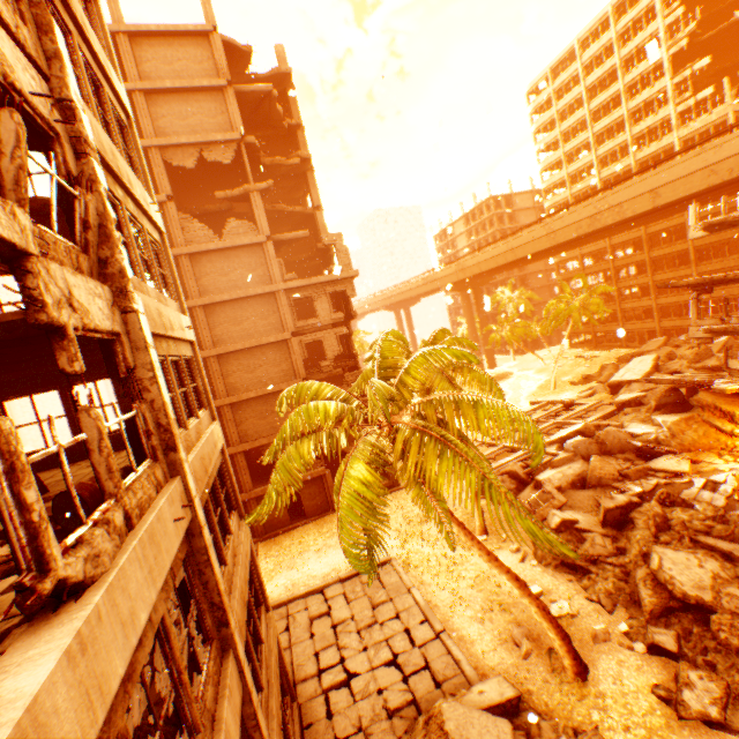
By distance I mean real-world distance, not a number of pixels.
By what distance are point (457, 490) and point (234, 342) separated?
685 inches

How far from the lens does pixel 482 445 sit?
103 ft

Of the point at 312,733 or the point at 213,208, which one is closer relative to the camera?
the point at 312,733

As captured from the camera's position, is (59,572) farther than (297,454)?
No

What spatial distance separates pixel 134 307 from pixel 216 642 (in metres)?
5.28

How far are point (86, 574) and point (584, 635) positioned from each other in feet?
46.6

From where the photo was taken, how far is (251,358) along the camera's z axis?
23562 mm

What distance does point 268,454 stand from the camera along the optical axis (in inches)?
356

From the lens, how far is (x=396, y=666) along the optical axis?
12.2 meters

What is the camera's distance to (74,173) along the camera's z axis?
5.04 metres

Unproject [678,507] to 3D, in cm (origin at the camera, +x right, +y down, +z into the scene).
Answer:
(1223, 546, 1463)

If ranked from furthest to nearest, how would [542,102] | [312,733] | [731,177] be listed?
[542,102]
[731,177]
[312,733]

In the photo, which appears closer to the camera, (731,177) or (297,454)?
(297,454)

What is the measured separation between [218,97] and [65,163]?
75.1ft

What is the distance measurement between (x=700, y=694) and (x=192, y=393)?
14.4 metres

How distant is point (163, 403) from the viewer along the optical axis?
5625mm

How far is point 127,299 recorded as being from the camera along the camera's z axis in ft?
18.1

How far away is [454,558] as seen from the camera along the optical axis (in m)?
17.3

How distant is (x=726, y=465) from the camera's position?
17859mm

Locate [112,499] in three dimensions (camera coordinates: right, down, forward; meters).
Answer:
(-2.69, 1.36, 3.87)

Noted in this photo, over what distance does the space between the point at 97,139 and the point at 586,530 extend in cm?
1946

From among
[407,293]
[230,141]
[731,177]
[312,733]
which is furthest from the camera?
[407,293]

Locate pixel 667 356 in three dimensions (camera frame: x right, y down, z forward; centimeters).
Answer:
(2570, -114, 3181)
